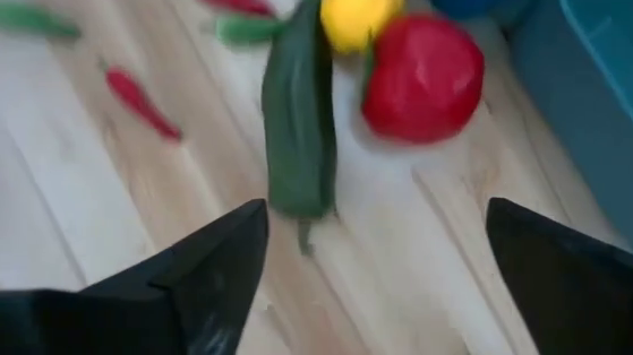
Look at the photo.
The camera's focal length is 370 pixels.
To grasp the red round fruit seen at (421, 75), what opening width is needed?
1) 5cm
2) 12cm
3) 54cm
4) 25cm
1) 5cm
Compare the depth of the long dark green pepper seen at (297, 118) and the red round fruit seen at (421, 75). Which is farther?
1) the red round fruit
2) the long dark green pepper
2) the long dark green pepper
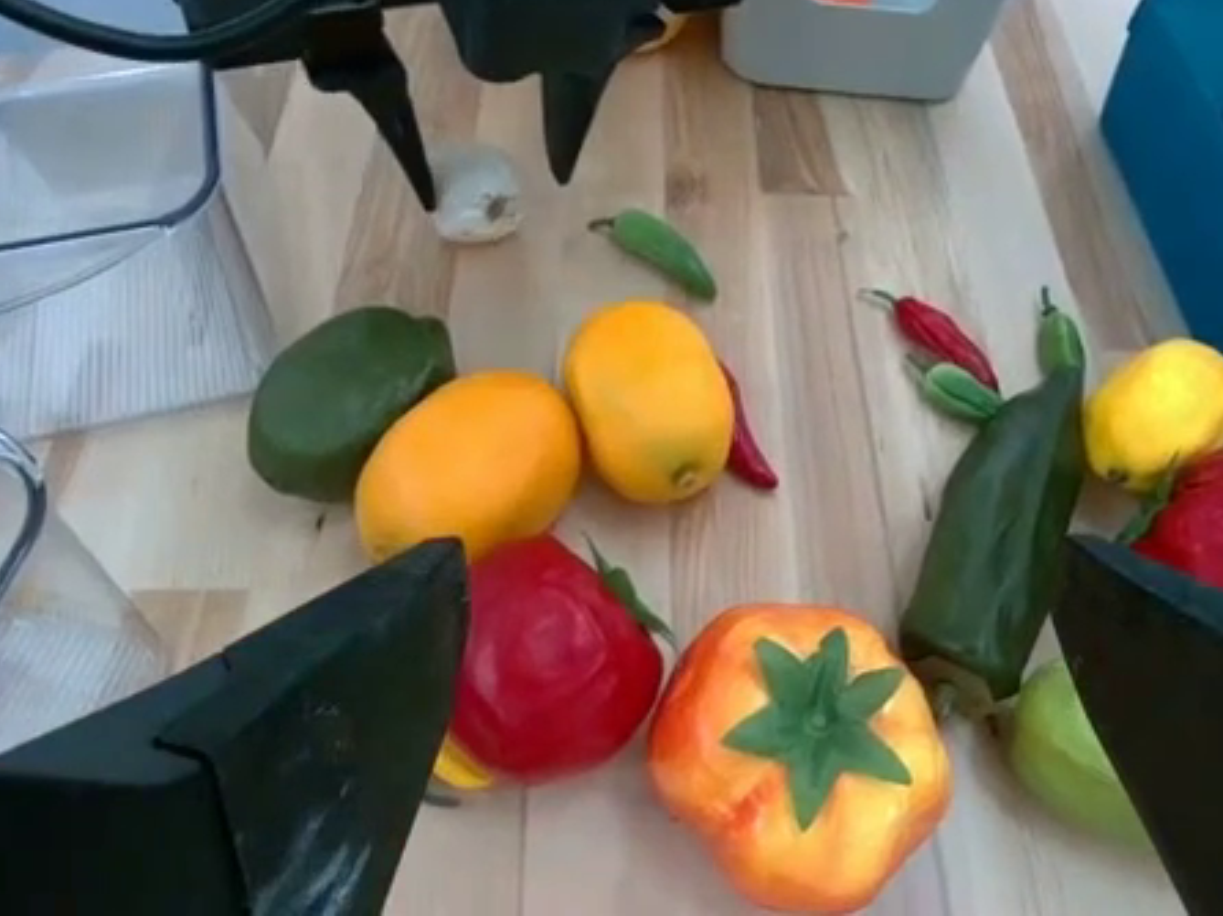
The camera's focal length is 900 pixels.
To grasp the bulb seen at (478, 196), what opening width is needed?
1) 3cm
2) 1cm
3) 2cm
1) 3cm
